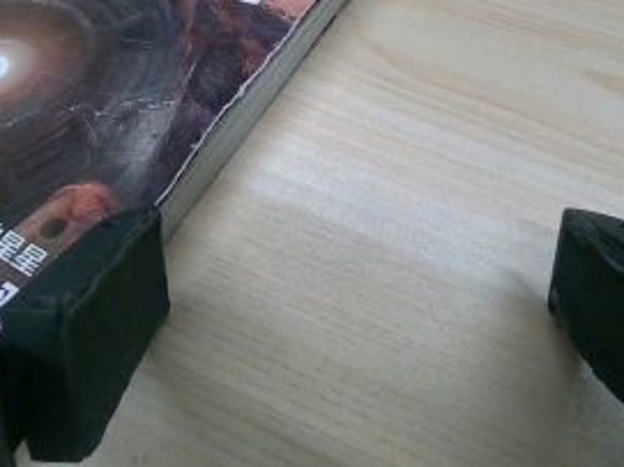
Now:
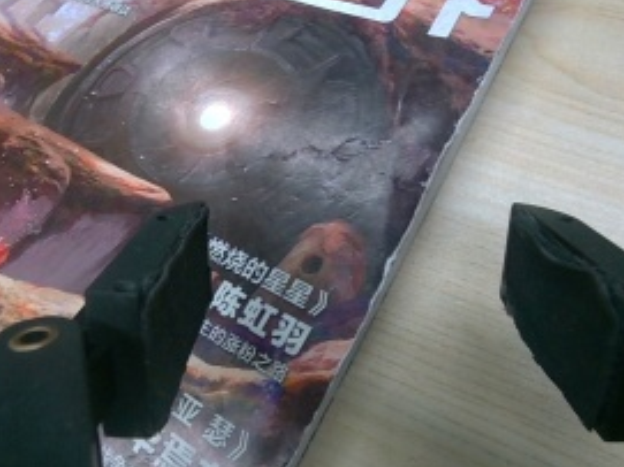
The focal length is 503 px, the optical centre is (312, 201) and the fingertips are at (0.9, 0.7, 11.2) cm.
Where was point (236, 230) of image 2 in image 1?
out of view
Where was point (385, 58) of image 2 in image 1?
[190, 20]
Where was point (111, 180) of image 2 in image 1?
out of view
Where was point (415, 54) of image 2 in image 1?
[222, 18]
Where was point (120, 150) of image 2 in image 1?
out of view
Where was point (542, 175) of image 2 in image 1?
[339, 153]
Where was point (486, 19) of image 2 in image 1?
out of view
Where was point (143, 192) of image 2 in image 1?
out of view
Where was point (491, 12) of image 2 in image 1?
out of view
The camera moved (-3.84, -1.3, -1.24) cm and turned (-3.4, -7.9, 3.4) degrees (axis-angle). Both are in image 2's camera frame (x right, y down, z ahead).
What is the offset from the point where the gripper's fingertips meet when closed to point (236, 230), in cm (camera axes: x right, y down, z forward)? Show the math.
In image 1: out of view, so can't triangulate
Depth by eye ~ 13.1 cm
Right of the camera = (x - centre x) * depth / focal length = (236 - 312) * 13.1 / 503 = -2.0 cm
Down from the camera = (y - centre y) * depth / focal length = (230 - 201) * 13.1 / 503 = 0.8 cm
Offset = (right, down, depth) - fingertips = (-2.0, 0.8, 13.1) - (0.9, 0.7, 11.2) = (-2.9, 0.1, 1.9) cm
Between the fingers? no
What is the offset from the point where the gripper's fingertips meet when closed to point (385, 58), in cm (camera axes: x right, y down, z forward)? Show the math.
In image 1: (190, 20)
Lens distortion: small
Corrected for the turn = (190, 20) rotated by (3.4, 7.9, -3.4) degrees = (248, -4)
Disparity in x = 248 - 385 = -137 px
Pixels from centre = 248 - 312 = -64 px
Depth = (focal length * move right - pixels from centre * move ahead) / disparity = (503 * (-3.84) - (-64) * (-1.24)) / (-137) = (-1931.52 - 79.36) / (-137) = -2010.88 / (-137) = 14.7 cm
Right of the camera = (x - centre x) * depth / focal length = (385 - 312) * 14.7 / 503 = 2.1 cm
Down from the camera = (y - centre y) * depth / focal length = (58 - 201) * 14.7 / 503 = -4.2 cm
Offset = (right, down, depth) - fingertips = (2.1, -4.2, 14.7) - (0.9, 0.7, 11.2) = (1.2, -4.9, 3.5) cm
Between the fingers? no
